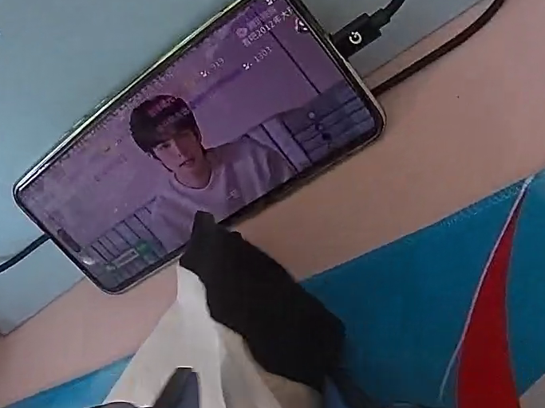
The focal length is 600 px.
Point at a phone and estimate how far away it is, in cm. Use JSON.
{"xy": [254, 103], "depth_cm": 22.8}
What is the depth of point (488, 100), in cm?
20.0
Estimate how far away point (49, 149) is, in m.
0.261
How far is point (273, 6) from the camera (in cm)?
20.7
